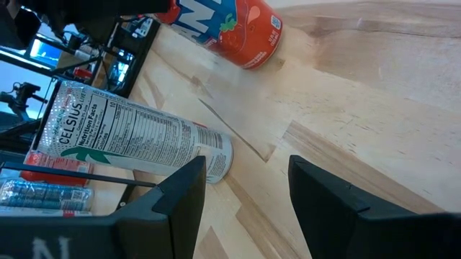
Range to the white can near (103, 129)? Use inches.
6.5 in
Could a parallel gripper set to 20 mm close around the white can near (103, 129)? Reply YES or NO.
NO
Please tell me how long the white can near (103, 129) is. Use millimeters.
154 mm
